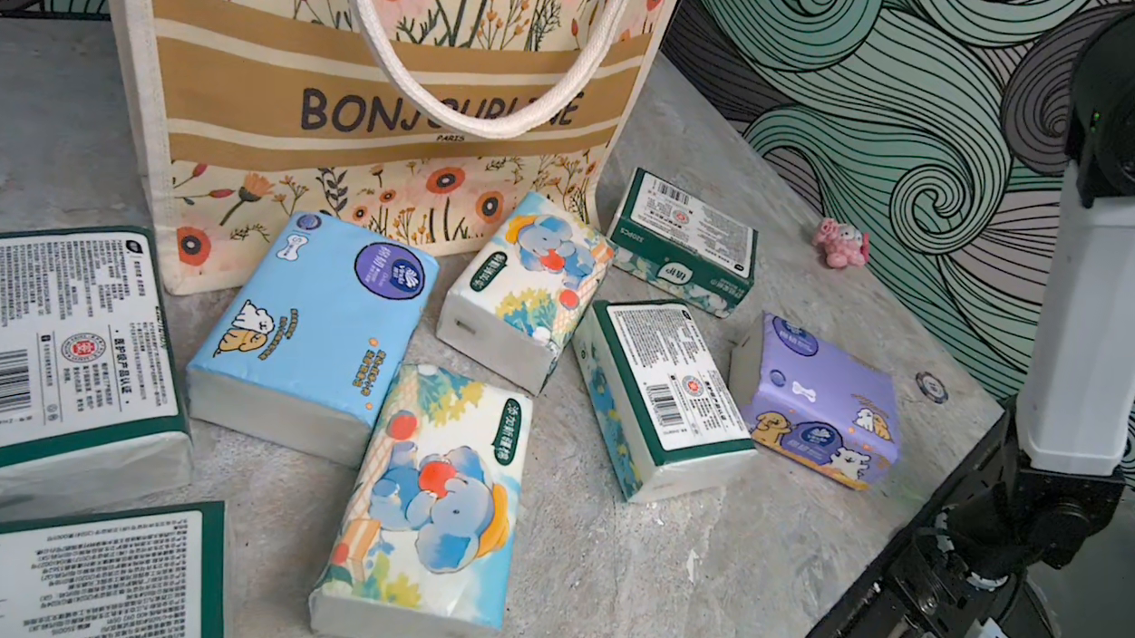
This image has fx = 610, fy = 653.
If a person has spotted the purple pack at (x=818, y=404), is looking rightward in the picture the right advice for finding the light blue pack at (x=292, y=370)? Answer: no
Reading the picture like a line of English text, which of the light blue pack at (x=292, y=370) or the green-and-white pack at (x=685, y=246) would you reach first? Answer: the light blue pack
Which way should the purple pack at (x=818, y=404) slide to get farther from the centre of the photo, left or right? Answer: right
Suppose a fan blew on the bag at (x=310, y=26) from the side that faces away from the centre of the picture. Which way would it get pushed, right or left? Answer: right
